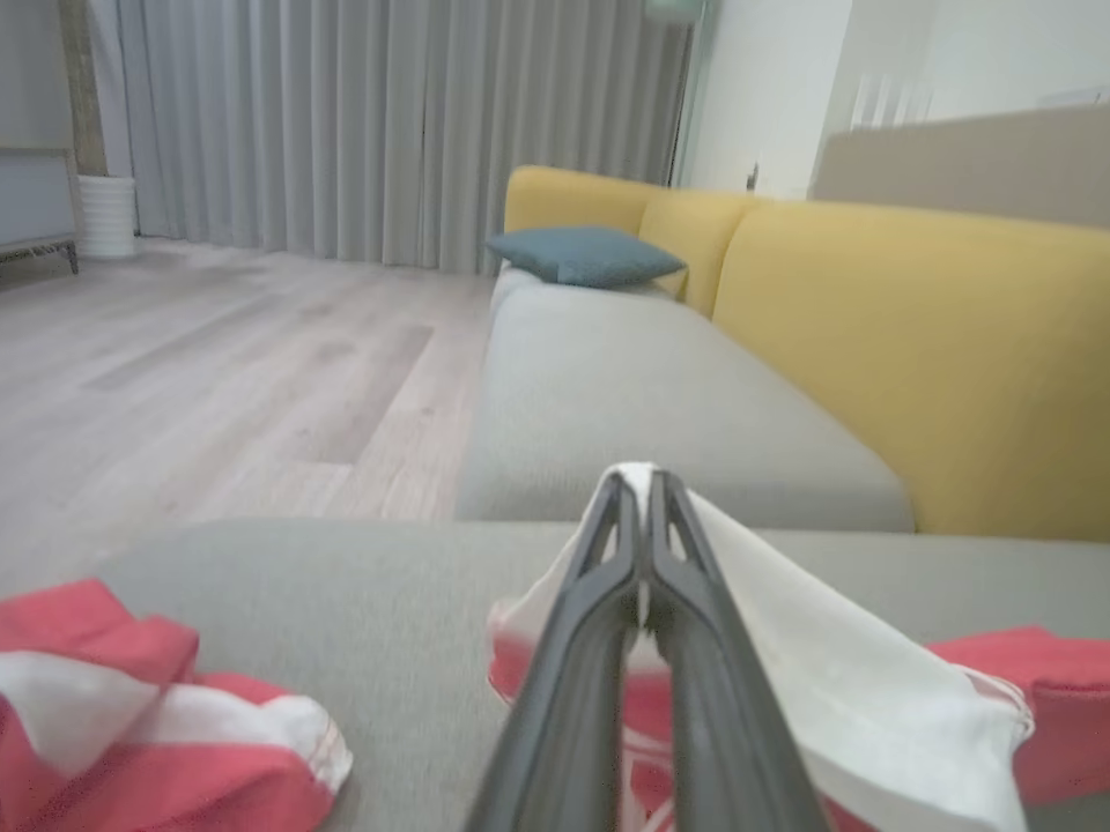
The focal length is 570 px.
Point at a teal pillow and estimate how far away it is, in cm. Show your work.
Pixel: (575, 255)
Edge pixels: (503, 257), (674, 257)
Apparent span = 674 − 503 = 171 px
True span ≈ 53.9 cm
Depth = focal length × true span / apparent span = 570 × 53.9 / 171 = 179.7 cm
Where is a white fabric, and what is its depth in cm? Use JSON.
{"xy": [339, 117], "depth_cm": 309.3}
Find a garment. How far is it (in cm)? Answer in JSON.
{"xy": [71, 732], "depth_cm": 16.3}
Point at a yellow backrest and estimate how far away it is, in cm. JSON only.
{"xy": [1012, 348], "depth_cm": 65.3}
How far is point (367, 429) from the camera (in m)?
1.382
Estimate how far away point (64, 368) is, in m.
1.416
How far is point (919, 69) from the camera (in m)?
1.691
